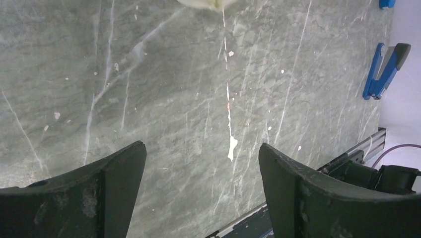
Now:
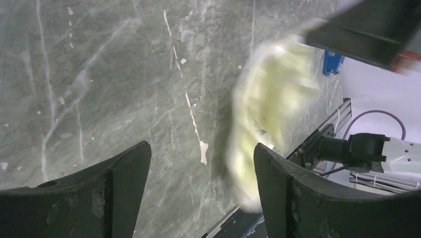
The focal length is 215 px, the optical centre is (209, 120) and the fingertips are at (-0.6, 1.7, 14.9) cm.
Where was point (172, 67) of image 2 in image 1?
[220, 57]
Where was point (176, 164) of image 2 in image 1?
[205, 154]
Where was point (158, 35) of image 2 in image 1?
[213, 24]
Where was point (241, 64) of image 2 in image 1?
[284, 68]
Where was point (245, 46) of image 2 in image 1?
[292, 52]
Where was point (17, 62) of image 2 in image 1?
[88, 23]
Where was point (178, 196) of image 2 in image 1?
[200, 185]
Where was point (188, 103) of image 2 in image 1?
[228, 96]
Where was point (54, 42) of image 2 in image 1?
[122, 11]
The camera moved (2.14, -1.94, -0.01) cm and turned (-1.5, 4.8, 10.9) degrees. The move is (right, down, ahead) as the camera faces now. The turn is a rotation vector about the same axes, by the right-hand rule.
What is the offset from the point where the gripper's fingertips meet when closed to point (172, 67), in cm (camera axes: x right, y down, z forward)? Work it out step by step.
In image 1: (220, 57)
Lens distortion: small
With the camera's turn undone = (220, 57) rotated by (1.5, -4.8, -10.9) degrees = (189, 52)
Shift in x = 189 - 172 = 17 px
Pixels from centre = 189 - 209 = -20 px
Depth = (focal length * move right - pixels from centre * move ahead) / shift = (215 * 2.14 - (-20) * (-0.01)) / 17 = (460.1 - 0.2) / 17 = 459.9 / 17 = 27.1 cm
Right of the camera = (x - centre x) * depth / focal length = (172 - 209) * 27.1 / 215 = -4.7 cm
Down from the camera = (y - centre y) * depth / focal length = (67 - 120) * 27.1 / 215 = -6.7 cm
Offset = (right, down, depth) - fingertips = (-4.7, -6.7, 27.1) - (-0.6, 1.7, 14.9) = (-4.1, -8.4, 12.2) cm
Would the fingertips close on that exact spot? no
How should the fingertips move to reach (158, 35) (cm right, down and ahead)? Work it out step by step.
In image 1: (213, 24)
Lens distortion: small
With the camera's turn undone = (213, 24) rotated by (1.5, -4.8, -10.9) degrees = (176, 19)
Shift in x = 176 - 158 = 18 px
Pixels from centre = 176 - 209 = -33 px
Depth = (focal length * move right - pixels from centre * move ahead) / shift = (215 * 2.14 - (-33) * (-0.01)) / 18 = (460.1 - 0.33) / 18 = 459.77 / 18 = 25.5 cm
Right of the camera = (x - centre x) * depth / focal length = (158 - 209) * 25.5 / 215 = -6.0 cm
Down from the camera = (y - centre y) * depth / focal length = (35 - 120) * 25.5 / 215 = -10.1 cm
Offset = (right, down, depth) - fingertips = (-6.0, -10.1, 25.5) - (-0.6, 1.7, 14.9) = (-5.4, -11.8, 10.6) cm
Would the fingertips close on that exact spot? no
